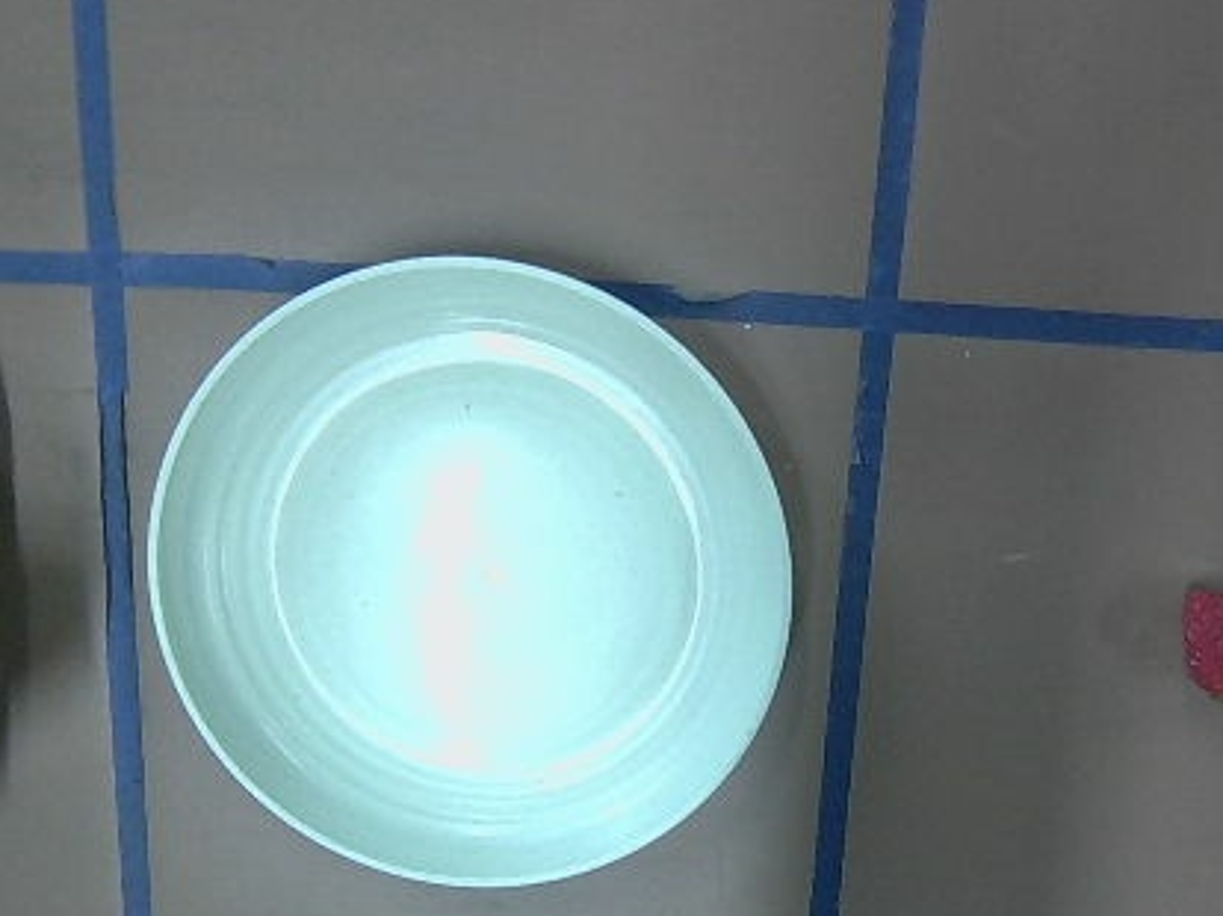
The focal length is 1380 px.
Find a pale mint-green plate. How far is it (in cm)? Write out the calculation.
Pixel: (468, 539)
Edge pixels: (149, 571), (790, 571)
Size in pixels = 790 - 149 = 641 px
Actual size: about 19.4 cm
Depth = focal length * actual size / size in pixels = 1380 * 19.4 / 641 = 41.8 cm
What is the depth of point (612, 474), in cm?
42.9
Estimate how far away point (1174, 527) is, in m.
0.44
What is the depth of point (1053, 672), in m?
0.45
